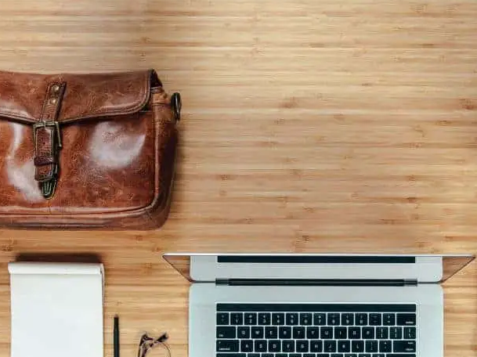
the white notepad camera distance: 100.3 cm.
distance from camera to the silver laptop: 100.2 cm.
